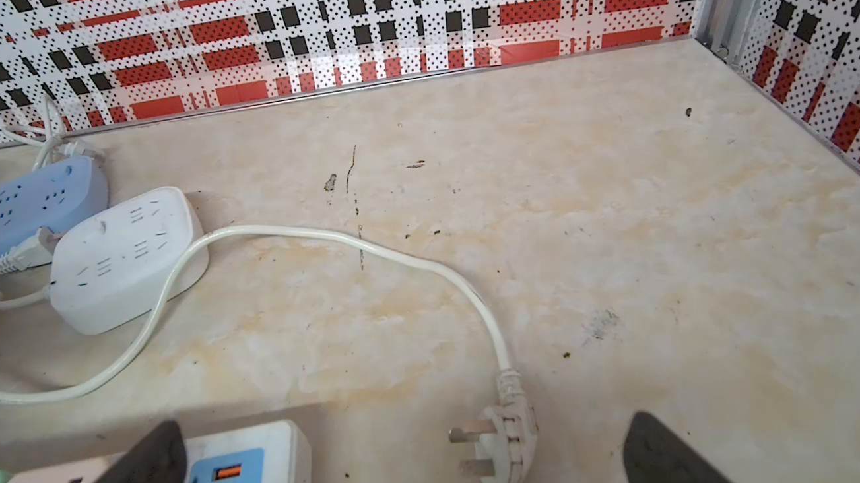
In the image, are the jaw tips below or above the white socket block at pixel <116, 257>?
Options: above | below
below
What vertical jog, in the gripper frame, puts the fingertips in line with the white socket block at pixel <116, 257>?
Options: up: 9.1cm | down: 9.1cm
down: 9.1cm
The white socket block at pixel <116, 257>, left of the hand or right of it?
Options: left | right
left
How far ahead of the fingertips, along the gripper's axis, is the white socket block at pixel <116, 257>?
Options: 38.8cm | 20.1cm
20.1cm
